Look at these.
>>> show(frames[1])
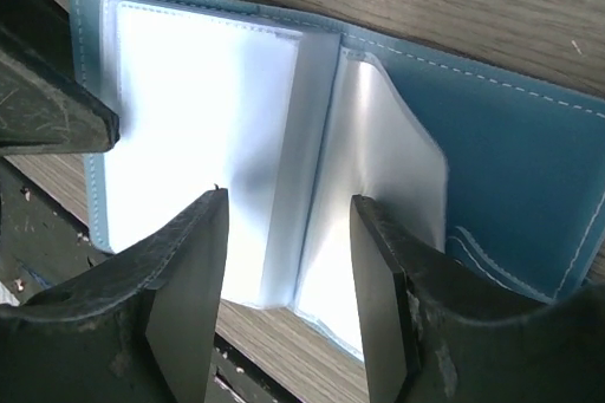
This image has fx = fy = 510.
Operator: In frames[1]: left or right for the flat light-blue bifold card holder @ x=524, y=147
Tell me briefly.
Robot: Right, I think.
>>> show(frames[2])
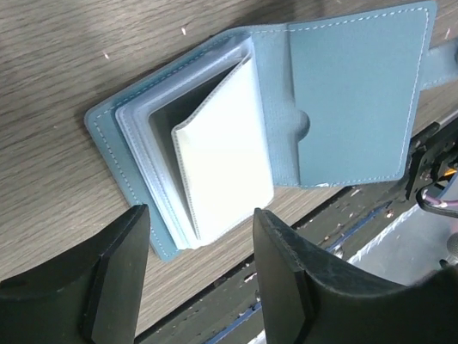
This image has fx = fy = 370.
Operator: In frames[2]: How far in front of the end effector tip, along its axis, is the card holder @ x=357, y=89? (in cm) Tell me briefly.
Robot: 5.6 cm or so.
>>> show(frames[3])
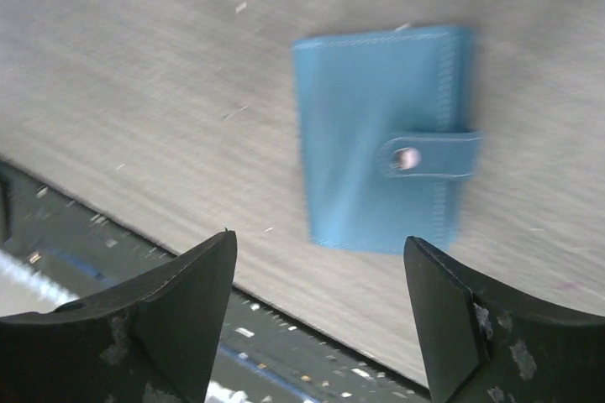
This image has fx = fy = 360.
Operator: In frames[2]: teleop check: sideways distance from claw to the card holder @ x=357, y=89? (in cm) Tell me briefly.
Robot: 7.4 cm right or so.
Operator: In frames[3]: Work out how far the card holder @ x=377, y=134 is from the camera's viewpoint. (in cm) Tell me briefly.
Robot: Close to 16.6 cm.
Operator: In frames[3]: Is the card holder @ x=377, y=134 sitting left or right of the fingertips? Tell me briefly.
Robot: Confirmed: right.
